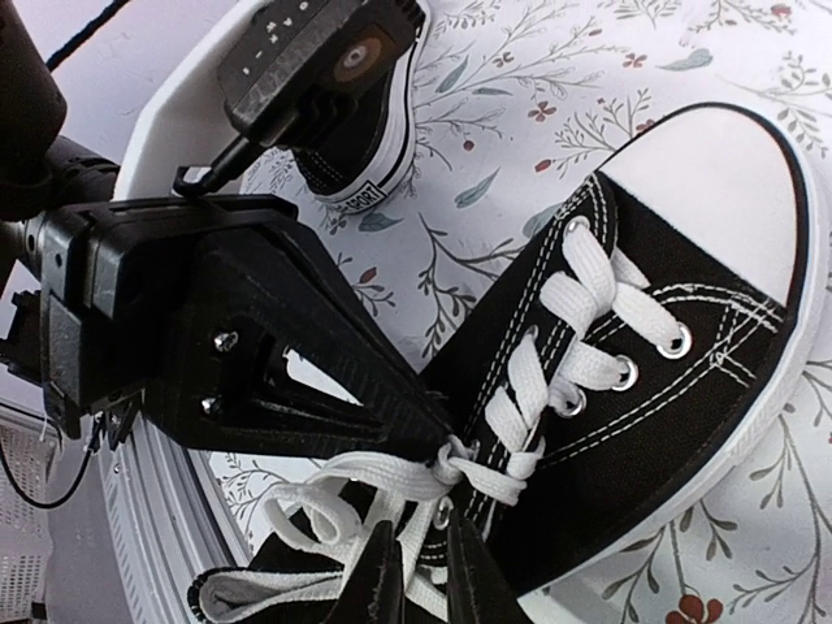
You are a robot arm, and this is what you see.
You point straight at the shoe near (654,319) after moving 5.5 centimetres to the right and 4.4 centimetres up.
The range from the camera to the shoe near (654,319) is 9.6 centimetres.
